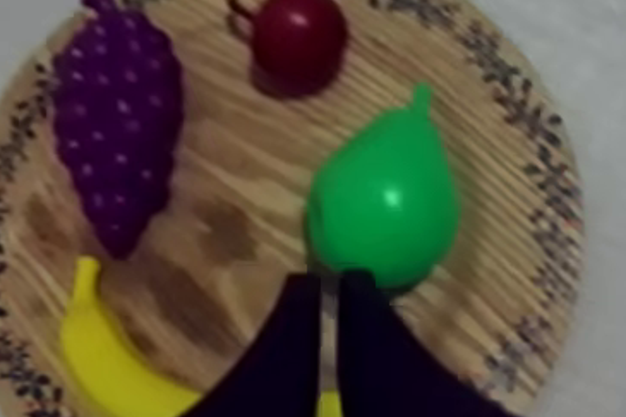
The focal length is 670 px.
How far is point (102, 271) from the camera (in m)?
0.32
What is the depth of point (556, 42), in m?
0.36
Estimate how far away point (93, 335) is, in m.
0.28
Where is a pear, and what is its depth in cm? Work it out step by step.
Position in the image: (383, 208)
Edge pixels: (361, 131), (400, 289)
Apparent span = sqrt((400 - 361)^2 + (289 - 131)^2) = 163 px
Physical span ≈ 7.1 cm
Distance from the camera = focal length * physical span / apparent span = 670 * 7.1 / 163 = 29.2 cm
